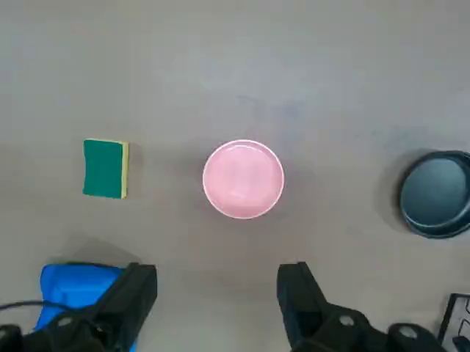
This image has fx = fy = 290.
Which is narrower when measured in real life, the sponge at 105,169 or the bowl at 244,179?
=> The sponge.
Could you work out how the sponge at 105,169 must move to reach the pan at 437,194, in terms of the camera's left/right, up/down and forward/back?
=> 0.609 m to the right, 0.046 m down, 0.028 m forward.
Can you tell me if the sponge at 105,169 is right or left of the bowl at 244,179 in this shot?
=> Left.
